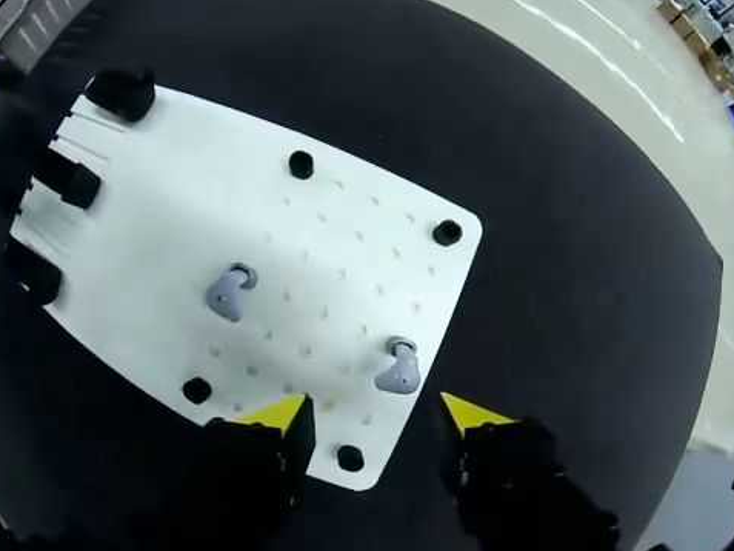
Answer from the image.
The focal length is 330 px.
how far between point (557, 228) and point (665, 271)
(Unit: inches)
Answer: 6.0 in.
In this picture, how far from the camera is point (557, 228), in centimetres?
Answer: 18.5 cm.
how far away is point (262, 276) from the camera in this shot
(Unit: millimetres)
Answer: 149 mm.
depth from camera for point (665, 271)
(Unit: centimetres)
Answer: 20.5 cm.
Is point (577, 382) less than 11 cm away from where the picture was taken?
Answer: Nope.
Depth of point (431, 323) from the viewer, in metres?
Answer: 0.159 m.
